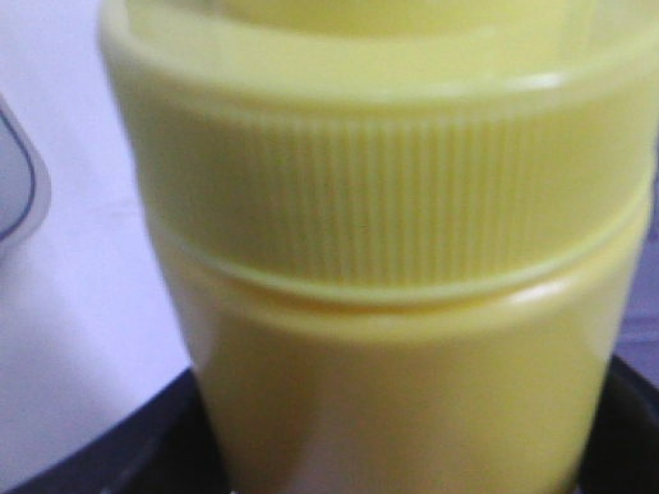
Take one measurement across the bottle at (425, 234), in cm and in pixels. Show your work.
Actual size ≈ 5.5 cm
Edges: (151, 234), (643, 234)
Apparent size = 643 - 151 = 492 px
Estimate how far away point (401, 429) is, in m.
0.067
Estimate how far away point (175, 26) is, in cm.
6.1
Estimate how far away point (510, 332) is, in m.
0.064
